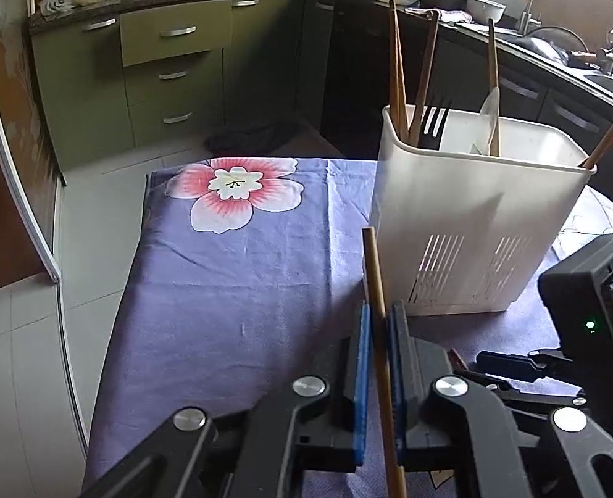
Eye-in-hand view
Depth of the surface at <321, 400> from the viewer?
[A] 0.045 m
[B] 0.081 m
B
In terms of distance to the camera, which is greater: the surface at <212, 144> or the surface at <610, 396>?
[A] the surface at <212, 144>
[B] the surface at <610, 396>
A
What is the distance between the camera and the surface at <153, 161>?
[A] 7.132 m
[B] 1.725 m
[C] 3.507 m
B
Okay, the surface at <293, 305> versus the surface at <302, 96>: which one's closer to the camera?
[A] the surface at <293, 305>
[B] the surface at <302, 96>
A
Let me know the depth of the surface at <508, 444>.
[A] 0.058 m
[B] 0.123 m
A
